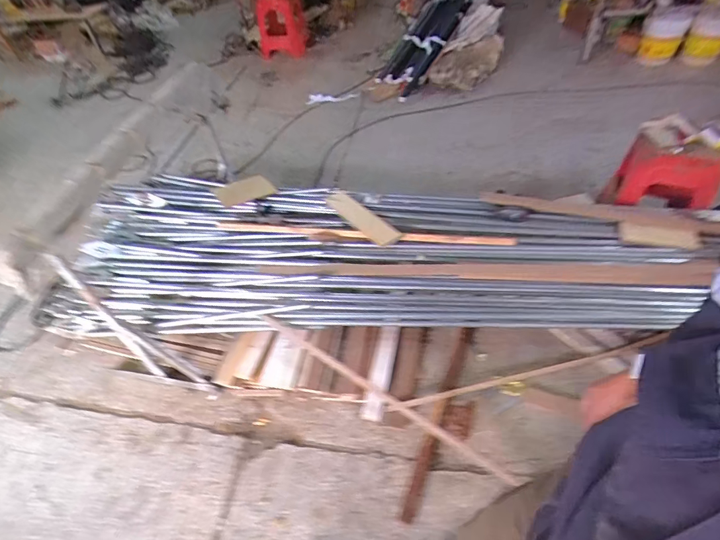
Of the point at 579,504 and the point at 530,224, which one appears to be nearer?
the point at 579,504

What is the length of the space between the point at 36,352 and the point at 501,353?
2078 mm

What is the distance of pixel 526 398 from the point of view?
1525mm

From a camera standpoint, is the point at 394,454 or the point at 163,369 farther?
the point at 163,369

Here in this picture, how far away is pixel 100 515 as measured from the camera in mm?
1396

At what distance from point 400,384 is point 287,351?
1.649 ft

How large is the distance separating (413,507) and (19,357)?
1867mm

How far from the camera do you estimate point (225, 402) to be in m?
1.641

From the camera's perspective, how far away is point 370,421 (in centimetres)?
151.3

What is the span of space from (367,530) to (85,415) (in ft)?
4.070

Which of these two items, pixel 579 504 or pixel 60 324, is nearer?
pixel 579 504

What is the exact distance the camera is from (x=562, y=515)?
0.431 meters

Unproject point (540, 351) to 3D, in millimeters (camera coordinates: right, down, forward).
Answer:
(747, 338, 1675)

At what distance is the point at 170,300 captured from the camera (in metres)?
1.592

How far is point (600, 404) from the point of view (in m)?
0.623

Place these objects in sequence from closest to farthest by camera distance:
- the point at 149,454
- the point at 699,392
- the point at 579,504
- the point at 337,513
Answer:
the point at 699,392 → the point at 579,504 → the point at 337,513 → the point at 149,454

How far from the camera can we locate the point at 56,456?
61.30 inches

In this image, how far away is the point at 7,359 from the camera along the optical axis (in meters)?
1.872

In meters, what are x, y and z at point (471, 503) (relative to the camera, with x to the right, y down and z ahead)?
(0.364, 0.762, 1.324)

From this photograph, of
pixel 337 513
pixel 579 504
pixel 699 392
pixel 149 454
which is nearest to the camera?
pixel 699 392

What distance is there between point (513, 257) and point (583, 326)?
13.52 inches

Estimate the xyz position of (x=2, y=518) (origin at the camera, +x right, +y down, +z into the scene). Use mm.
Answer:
(-1260, 876, 1429)

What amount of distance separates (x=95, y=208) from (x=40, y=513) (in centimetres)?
123.9
